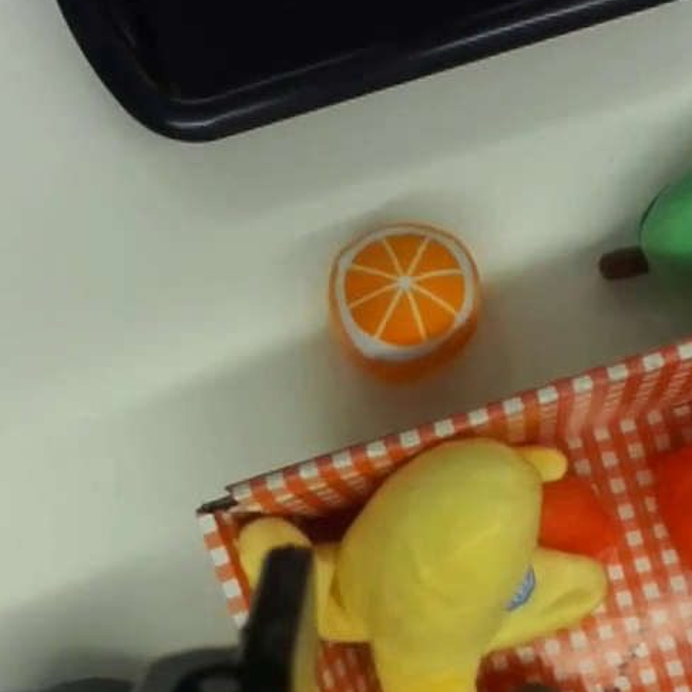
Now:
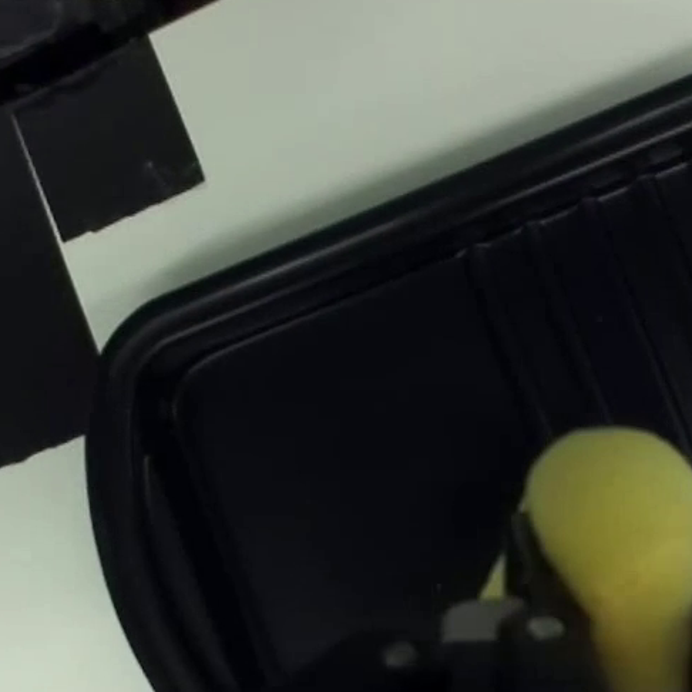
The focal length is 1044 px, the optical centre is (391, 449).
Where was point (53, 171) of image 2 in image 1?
out of view
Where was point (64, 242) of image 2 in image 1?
out of view
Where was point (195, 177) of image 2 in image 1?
out of view
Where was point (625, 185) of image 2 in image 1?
out of view
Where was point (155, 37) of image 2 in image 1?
out of view
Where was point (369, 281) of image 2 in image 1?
out of view
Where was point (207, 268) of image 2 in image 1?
out of view
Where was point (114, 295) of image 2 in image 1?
out of view
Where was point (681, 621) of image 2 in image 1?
on the gripper
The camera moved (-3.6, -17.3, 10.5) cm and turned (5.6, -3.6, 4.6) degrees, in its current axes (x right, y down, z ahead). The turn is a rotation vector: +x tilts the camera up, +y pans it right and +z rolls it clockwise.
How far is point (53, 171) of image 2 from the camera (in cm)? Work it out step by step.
Match in image 1: out of view, so can't triangulate
Estimated depth ≈ 32.8 cm
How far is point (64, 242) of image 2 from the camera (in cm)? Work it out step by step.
Match in image 1: out of view, so can't triangulate
Estimated depth ≈ 32.7 cm
